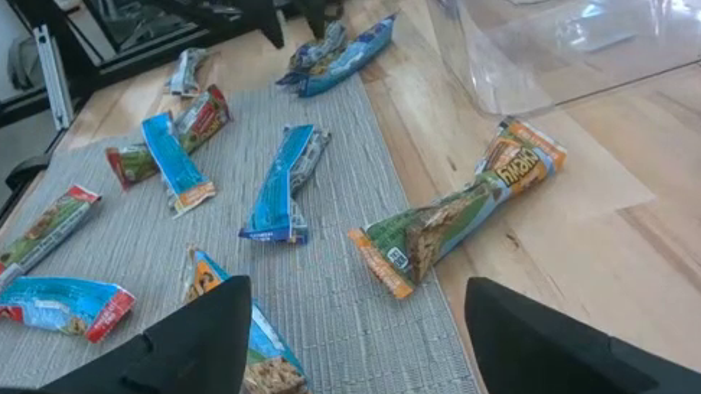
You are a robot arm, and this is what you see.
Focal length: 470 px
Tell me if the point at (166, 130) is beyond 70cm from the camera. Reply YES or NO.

NO

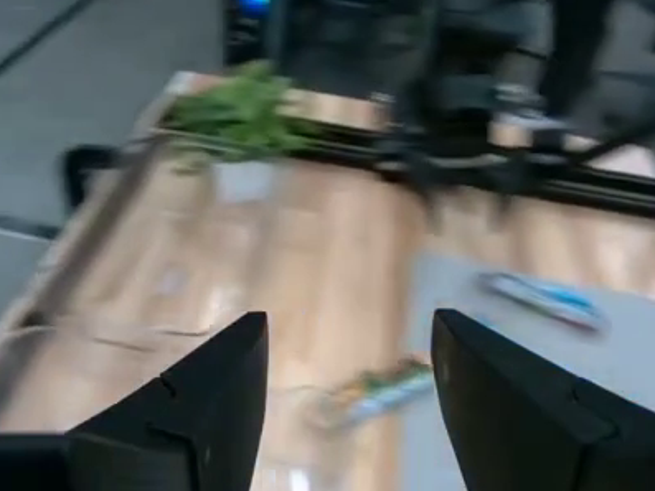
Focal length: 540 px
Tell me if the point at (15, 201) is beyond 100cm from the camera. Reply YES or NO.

YES

